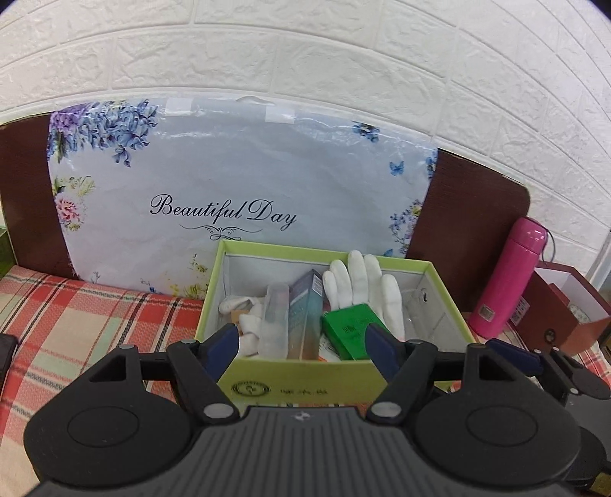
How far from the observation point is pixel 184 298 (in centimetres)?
37.8

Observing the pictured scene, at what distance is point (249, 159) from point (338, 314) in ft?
0.631

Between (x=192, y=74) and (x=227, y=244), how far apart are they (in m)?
0.206

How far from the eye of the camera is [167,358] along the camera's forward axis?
87mm

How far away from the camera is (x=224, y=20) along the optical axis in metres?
0.214

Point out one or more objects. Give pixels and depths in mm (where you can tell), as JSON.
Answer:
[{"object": "pink bottle", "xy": [508, 277], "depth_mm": 348}, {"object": "white glove", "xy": [362, 283], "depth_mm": 342}, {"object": "tall teal carton", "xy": [303, 317], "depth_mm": 291}, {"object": "clear tube", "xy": [272, 321]}, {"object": "brown open box", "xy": [565, 309]}, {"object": "small green box", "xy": [349, 325], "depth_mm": 297}]

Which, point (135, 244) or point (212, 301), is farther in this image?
point (135, 244)

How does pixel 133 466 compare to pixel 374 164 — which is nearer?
pixel 133 466

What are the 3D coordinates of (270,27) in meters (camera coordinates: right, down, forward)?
(-0.034, -0.243, 0.225)

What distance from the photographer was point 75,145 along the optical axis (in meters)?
0.240

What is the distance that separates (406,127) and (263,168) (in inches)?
6.96

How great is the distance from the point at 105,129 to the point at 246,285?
269 mm

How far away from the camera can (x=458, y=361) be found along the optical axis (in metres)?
0.086

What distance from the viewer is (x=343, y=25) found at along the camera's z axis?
227mm

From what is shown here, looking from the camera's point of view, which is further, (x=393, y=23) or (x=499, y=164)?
(x=499, y=164)

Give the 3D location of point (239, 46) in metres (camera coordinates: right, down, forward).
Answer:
(-0.066, -0.225, 0.235)

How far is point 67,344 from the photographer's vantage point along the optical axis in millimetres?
251

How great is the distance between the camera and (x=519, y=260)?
0.334m
